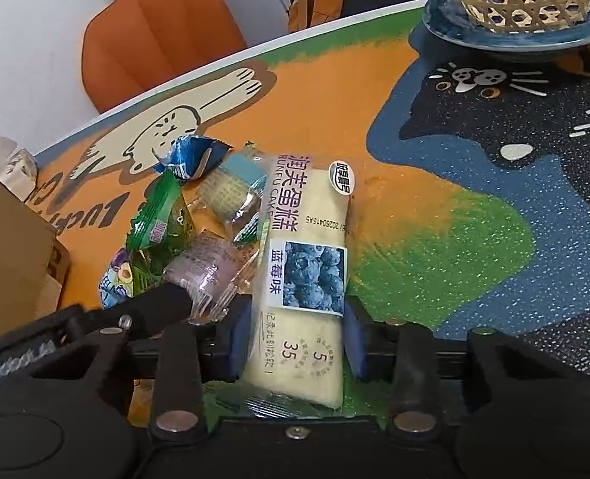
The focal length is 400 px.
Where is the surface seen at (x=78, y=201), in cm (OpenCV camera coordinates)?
(-24.6, -3.9, 41.5)

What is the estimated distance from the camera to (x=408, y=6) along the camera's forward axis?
0.34 m

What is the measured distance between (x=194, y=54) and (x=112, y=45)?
0.823 ft

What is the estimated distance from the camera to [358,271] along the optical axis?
18.5 centimetres

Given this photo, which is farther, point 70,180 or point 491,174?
point 70,180

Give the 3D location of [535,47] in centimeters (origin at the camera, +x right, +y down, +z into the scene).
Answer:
(13.2, -10.2, 17.5)

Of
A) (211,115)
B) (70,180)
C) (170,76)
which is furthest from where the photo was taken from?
(170,76)

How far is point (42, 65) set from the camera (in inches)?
34.00

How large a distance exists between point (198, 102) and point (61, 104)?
770 millimetres

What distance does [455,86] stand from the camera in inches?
9.18

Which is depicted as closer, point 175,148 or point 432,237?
point 432,237

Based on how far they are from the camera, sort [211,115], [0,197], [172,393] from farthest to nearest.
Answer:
[211,115], [0,197], [172,393]

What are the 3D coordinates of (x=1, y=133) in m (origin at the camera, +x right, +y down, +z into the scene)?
(-0.726, -0.244, 0.784)

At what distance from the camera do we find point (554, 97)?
18.7cm

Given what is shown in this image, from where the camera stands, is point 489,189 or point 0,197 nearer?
point 489,189

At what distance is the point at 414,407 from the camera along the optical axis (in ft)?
0.21

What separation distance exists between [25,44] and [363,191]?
107.7 centimetres

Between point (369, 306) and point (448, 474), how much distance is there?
12.4cm

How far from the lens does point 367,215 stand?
203 millimetres

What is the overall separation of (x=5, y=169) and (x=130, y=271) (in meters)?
0.52

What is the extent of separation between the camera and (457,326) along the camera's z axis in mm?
146

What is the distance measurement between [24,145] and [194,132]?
2.522 feet

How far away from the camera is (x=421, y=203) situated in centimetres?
19.1
